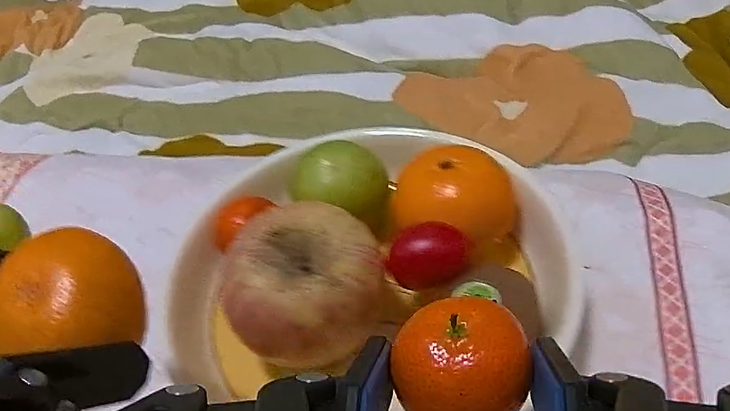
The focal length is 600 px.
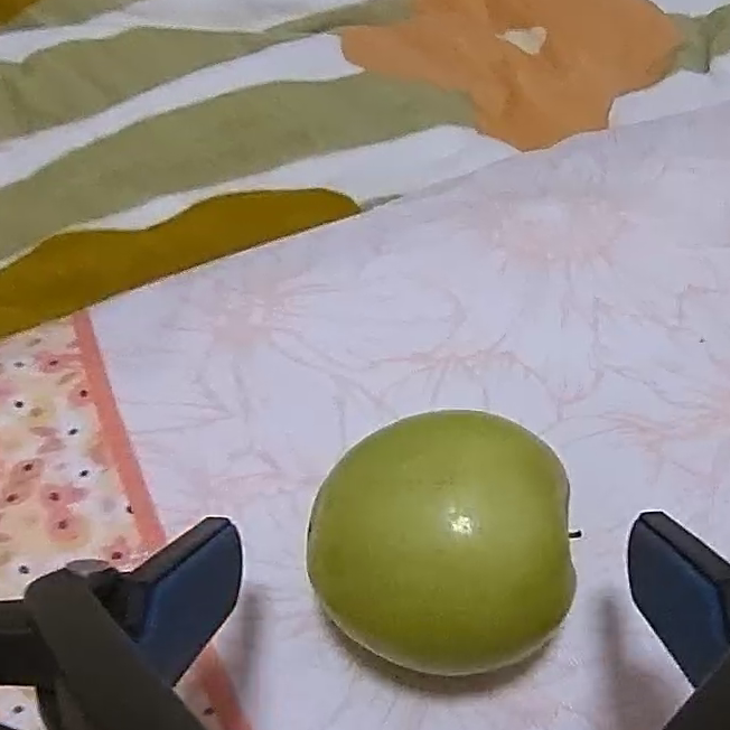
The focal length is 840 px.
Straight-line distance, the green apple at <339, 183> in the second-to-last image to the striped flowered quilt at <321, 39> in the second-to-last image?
Approx. 23.2 in.
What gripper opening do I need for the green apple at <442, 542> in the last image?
Approx. 2.0 in.
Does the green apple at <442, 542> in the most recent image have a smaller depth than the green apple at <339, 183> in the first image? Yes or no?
Yes.
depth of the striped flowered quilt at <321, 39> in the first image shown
Approx. 32.3 in.
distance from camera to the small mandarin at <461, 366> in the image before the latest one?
Approx. 5.0 in.
